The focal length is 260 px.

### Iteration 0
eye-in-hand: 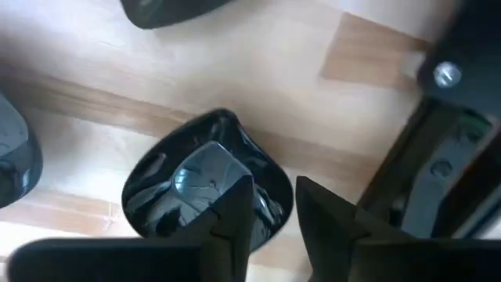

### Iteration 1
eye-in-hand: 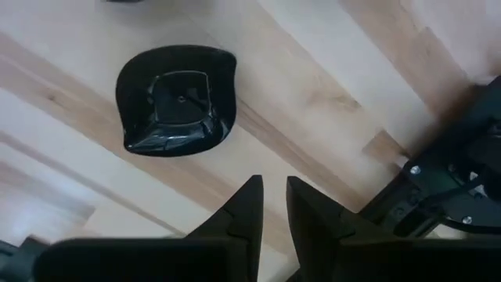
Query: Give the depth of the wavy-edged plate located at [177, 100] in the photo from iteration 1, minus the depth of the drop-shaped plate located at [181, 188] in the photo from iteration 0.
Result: 7.3 cm

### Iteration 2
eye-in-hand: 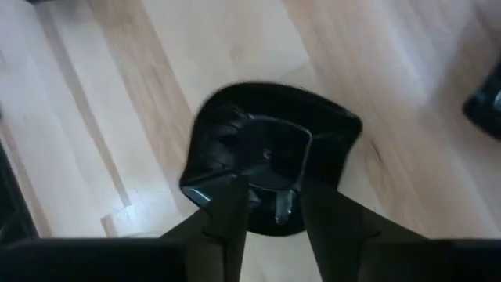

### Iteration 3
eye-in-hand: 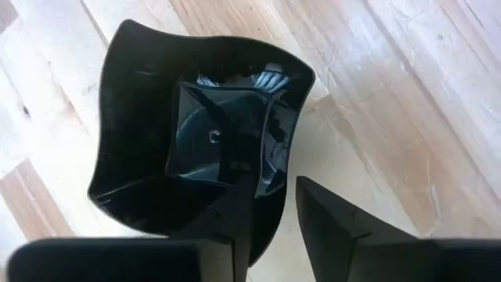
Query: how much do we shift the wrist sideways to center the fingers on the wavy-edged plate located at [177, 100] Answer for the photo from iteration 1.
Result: left: 6.7 cm
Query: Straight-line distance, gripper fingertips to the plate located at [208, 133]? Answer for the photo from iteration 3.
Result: ~3.9 cm
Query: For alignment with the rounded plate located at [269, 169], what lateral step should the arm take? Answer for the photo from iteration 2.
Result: left: 0.1 cm
